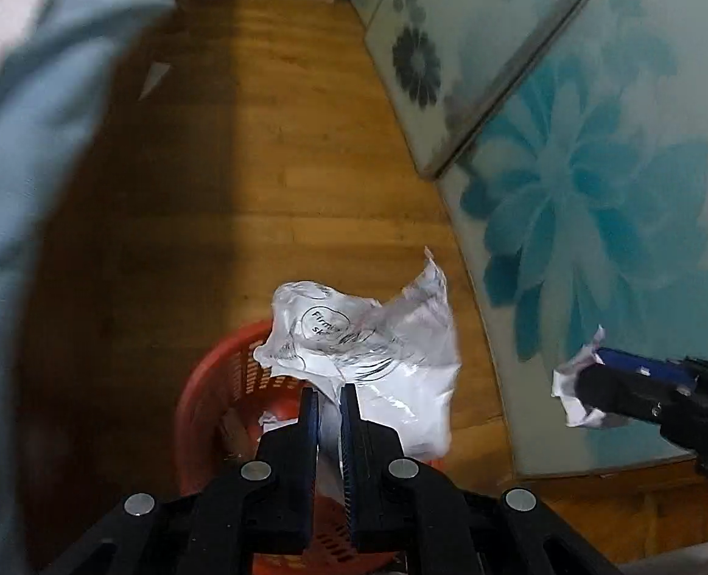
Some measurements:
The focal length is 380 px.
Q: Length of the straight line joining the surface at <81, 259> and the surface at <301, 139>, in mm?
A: 550 millimeters
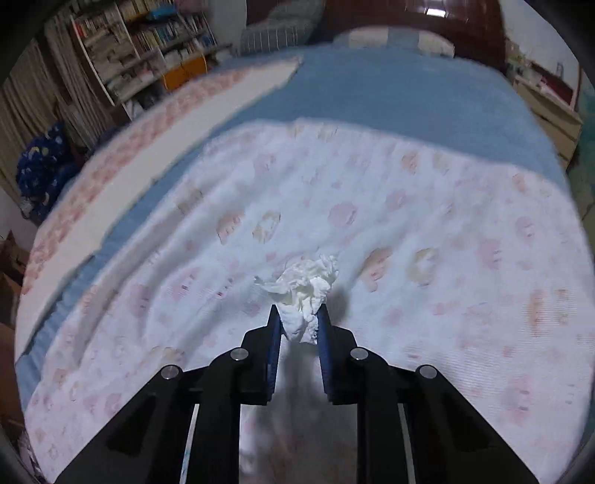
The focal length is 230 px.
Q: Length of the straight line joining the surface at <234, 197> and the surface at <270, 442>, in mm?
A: 204 millimeters
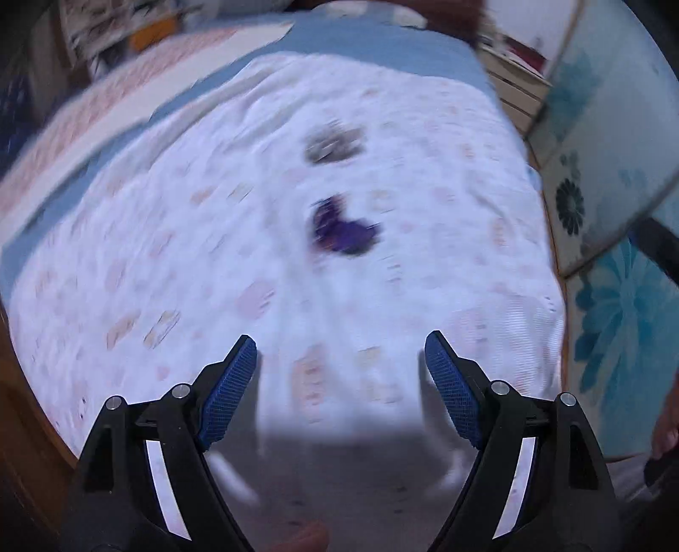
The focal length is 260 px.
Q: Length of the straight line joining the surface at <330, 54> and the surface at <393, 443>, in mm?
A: 733 millimeters
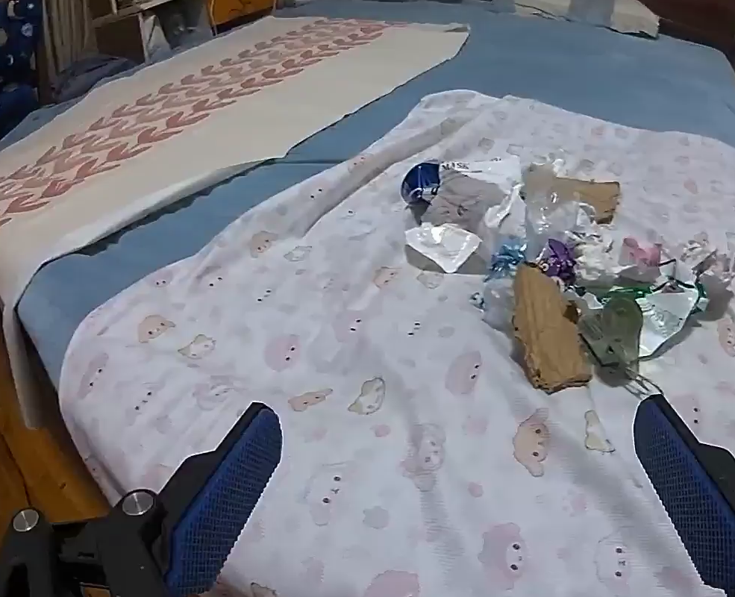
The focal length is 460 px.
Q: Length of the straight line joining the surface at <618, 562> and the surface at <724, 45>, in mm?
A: 1894 millimeters
